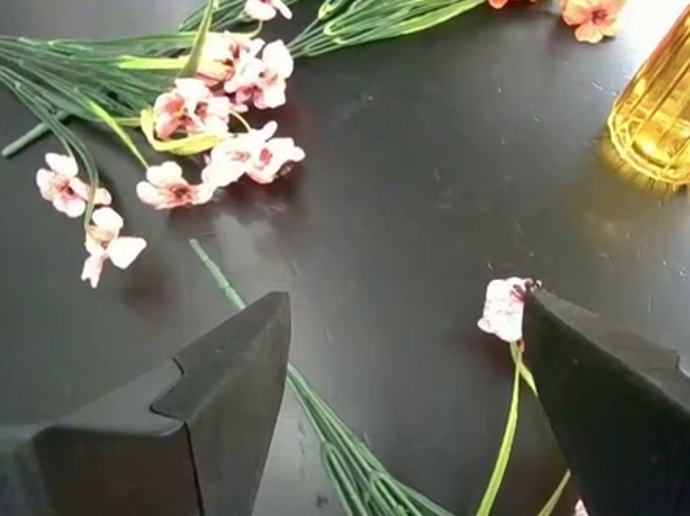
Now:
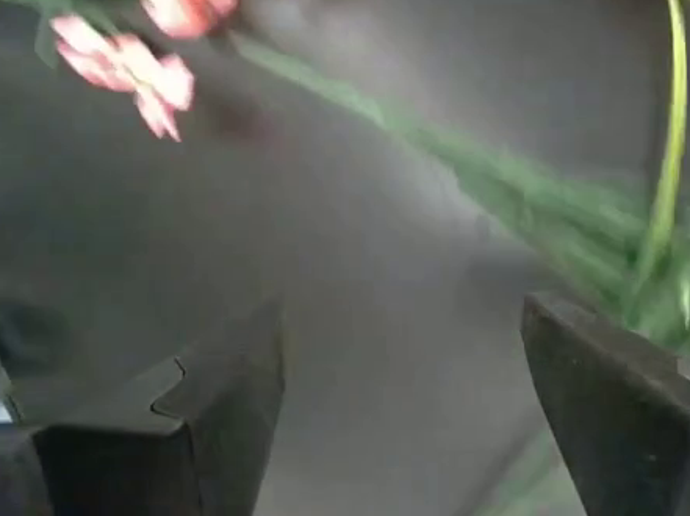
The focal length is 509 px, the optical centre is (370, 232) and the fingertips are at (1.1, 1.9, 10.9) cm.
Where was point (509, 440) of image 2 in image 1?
out of view
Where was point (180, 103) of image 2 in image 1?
[121, 266]
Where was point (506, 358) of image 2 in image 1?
out of view
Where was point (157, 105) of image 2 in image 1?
[98, 254]
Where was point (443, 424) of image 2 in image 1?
out of view
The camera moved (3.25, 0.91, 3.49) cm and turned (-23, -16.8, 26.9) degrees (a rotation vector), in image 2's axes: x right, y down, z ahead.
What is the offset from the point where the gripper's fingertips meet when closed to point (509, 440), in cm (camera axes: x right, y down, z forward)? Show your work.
In image 1: out of view, so can't triangulate
Estimated depth ≈ 19.2 cm
Right of the camera = (x − centre x) × depth ÷ focal length = (509 − 370) × 19.2 ÷ 509 = 5.2 cm
Down from the camera = (y − centre y) × depth ÷ focal length = (440 − 232) × 19.2 ÷ 509 = 7.8 cm
From the fingertips = (right, down, depth) − fingertips = (5.2, 7.8, 19.2) − (1.1, 1.9, 10.9) = (4.1, 5.9, 8.3) cm
Is that point where the fingertips would close? no
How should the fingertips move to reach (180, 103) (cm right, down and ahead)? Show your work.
In image 1: (121, 266)
Lens distortion: small
With the camera's turn undone = (121, 266) rotated by (23, 16.8, -26.9) degrees = (274, 139)
Disparity in x = 274 − 180 = 94 px
Pixels from centre = 274 − 370 = -96 px
Depth = (focal length × move right − pixels from centre × move ahead) ÷ disparity = (509 × 3.25 − (-96) × 3.49) ÷ 94 = (1654.25 − (-335.04)) ÷ 94 = 1989.29 ÷ 94 = 21.2 cm
Right of the camera = (x − centre x) × depth ÷ focal length = (180 − 370) × 21.2 ÷ 509 = -7.9 cm
Down from the camera = (y − centre y) × depth ÷ focal length = (103 − 232) × 21.2 ÷ 509 = -5.4 cm
From the fingertips = (right, down, depth) − fingertips = (-7.9, -5.4, 21.2) − (1.1, 1.9, 10.9) = (-9.0, -7.3, 10.3) cm
Is that point where the fingertips would close? no
